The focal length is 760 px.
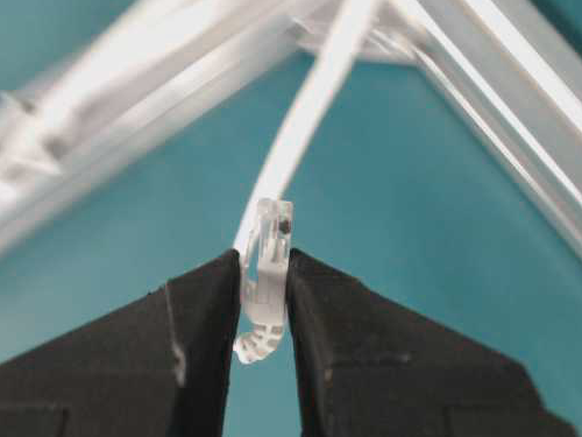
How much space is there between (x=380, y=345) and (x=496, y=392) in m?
0.02

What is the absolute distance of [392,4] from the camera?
24.7cm

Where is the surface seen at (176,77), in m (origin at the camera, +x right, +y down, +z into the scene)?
(-0.039, -0.047, 0.257)

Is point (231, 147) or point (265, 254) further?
point (231, 147)

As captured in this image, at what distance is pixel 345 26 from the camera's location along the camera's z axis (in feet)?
0.85

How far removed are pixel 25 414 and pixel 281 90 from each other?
0.20m

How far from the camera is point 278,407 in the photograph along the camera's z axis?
245mm

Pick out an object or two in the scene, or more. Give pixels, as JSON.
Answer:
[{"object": "cable", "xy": [306, 111]}]

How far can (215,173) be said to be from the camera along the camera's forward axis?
262mm

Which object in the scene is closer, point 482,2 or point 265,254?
point 265,254

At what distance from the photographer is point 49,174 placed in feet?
0.84

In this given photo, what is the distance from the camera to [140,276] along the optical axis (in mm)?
255

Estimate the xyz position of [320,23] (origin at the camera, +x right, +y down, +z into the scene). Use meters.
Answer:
(0.010, -0.066, 0.259)

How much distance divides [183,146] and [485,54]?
0.343 ft

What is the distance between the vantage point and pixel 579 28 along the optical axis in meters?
0.27

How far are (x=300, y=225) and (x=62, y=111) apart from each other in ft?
0.28

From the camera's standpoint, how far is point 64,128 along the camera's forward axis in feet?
0.79
